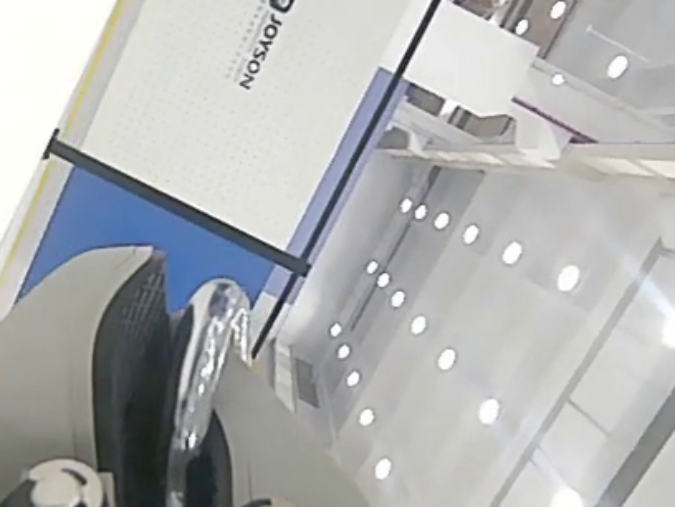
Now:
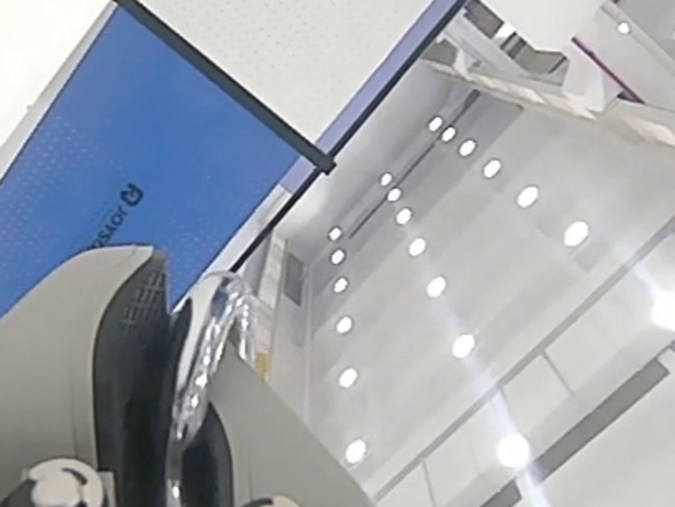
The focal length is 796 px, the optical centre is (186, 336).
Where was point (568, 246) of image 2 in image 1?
[564, 291]
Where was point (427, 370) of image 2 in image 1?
[460, 443]
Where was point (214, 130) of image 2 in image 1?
[189, 258]
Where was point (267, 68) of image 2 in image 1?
[226, 191]
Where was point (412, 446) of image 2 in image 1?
out of view
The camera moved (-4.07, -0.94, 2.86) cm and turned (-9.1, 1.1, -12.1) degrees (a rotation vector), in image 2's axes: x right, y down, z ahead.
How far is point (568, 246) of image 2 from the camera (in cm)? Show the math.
Match in image 1: (564, 291)
Lens distortion: small
Without the rotation = (564, 291) rotated by (9.1, -1.1, 12.1) degrees = (565, 244)
Shift in x = 565 - 568 = -3 px, too small to triangulate
Depth by eye ≈ 923.1 cm
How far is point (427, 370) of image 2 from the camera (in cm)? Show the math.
Match in image 1: (460, 443)
Lens distortion: small
Without the rotation = (460, 443) rotated by (9.1, -1.1, 12.1) degrees = (425, 369)
Shift in x = 425 - 427 = -2 px, too small to triangulate
Depth by eye ≈ 976.8 cm
